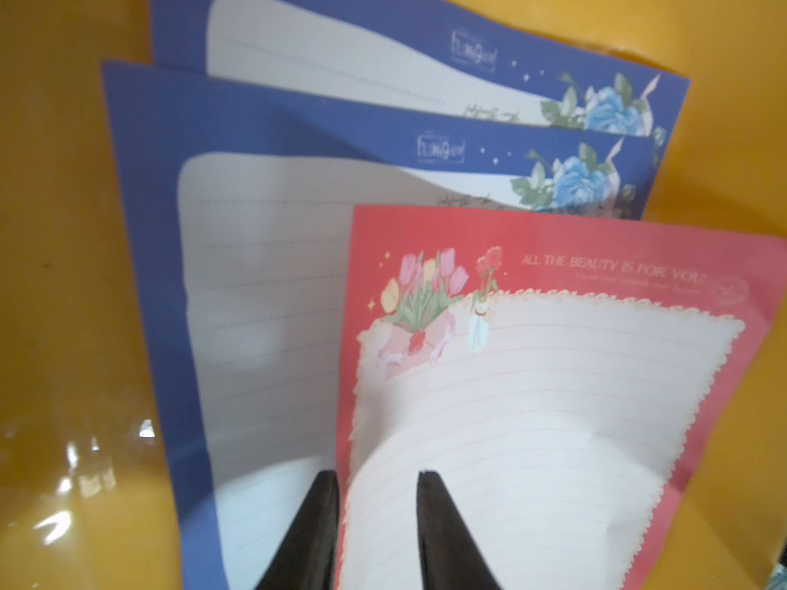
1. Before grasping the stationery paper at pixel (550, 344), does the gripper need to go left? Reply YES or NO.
NO
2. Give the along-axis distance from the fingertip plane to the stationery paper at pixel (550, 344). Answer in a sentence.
Along the gripper's pointing direction, the stationery paper at pixel (550, 344) lies ahead of the fingertips by 3.7 cm.
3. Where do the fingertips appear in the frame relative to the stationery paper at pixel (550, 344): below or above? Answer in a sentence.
The fingertips appear below the stationery paper at pixel (550, 344) in the frame.
